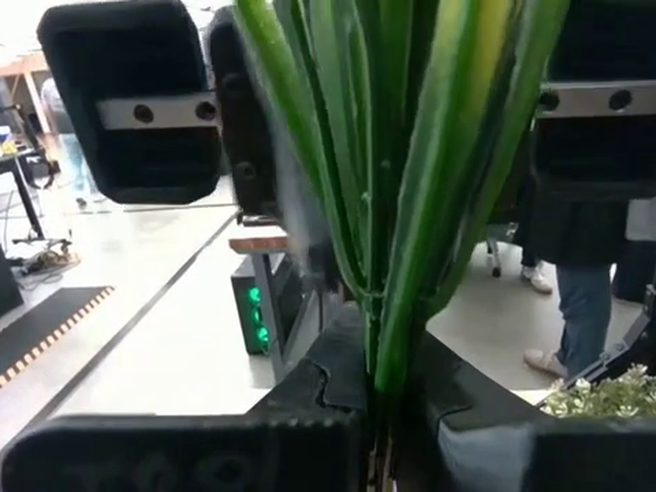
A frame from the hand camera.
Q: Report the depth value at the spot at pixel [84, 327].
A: 2.91 meters
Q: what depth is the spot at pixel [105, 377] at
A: 2.37 meters
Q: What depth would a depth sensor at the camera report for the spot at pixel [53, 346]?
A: 2.72 meters
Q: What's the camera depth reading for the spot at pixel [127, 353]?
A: 2.56 meters
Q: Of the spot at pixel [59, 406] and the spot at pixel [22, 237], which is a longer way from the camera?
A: The spot at pixel [22, 237]
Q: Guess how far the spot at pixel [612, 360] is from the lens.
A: 0.51 meters
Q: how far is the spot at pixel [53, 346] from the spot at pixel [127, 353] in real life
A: 0.55 meters
